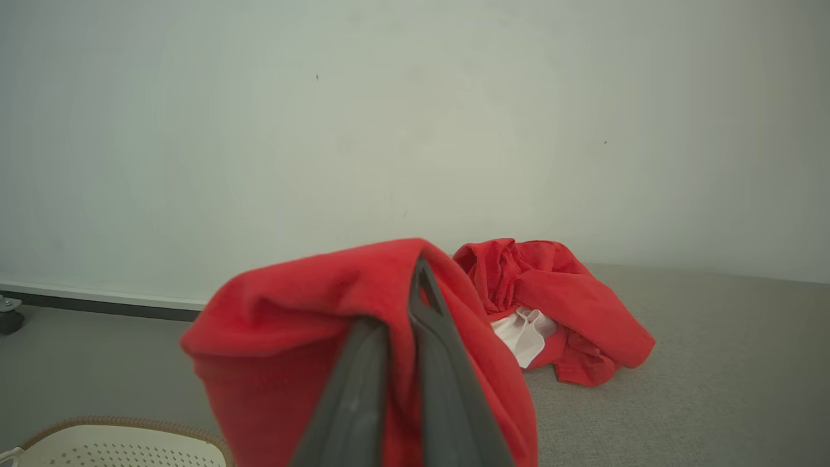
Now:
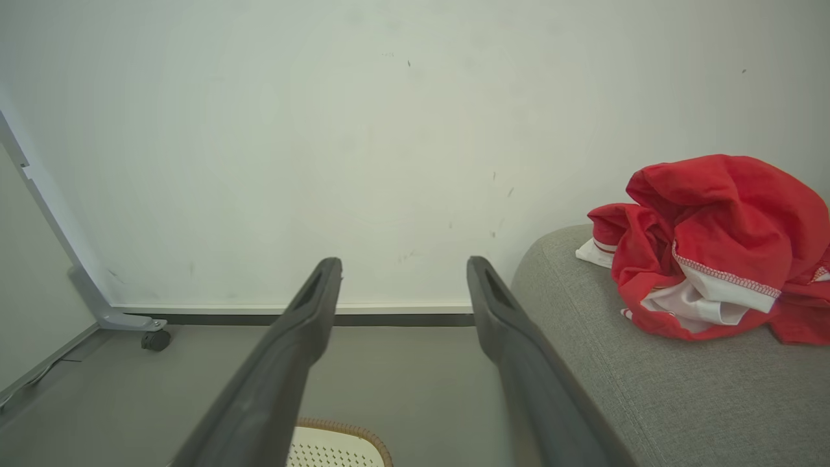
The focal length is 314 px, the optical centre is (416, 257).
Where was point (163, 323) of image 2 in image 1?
[17, 303]
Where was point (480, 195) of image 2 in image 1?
[376, 213]
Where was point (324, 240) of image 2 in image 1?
[213, 234]
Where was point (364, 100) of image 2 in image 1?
[267, 103]
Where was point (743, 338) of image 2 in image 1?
[530, 374]
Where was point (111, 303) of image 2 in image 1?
out of view
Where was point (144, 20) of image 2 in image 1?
out of view
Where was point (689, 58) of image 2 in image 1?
[561, 125]
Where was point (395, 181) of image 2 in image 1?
[294, 187]
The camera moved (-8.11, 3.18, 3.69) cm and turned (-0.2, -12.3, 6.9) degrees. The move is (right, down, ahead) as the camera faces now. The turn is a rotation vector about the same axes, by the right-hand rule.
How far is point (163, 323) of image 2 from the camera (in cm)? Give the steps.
Same point in image 1: (17, 303)
Lens distortion: too large to triangulate
Estimated depth ≈ 81.4 cm
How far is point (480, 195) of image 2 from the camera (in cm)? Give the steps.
Same point in image 1: (376, 213)
Lens distortion: small
Corrected for the turn = (376, 213) rotated by (0.2, 12.3, -6.9) degrees = (438, 213)
Parallax in x = 438 - 480 = -42 px
Pixels from centre = 438 - 416 = 22 px
Depth = (focal length * move right - pixels from centre * move ahead) / parallax = (314 * (-8.11) - 22 * 3.69) / (-42) = (-2546.54 - 81.18) / (-42) = -2627.72 / (-42) = 62.6 cm
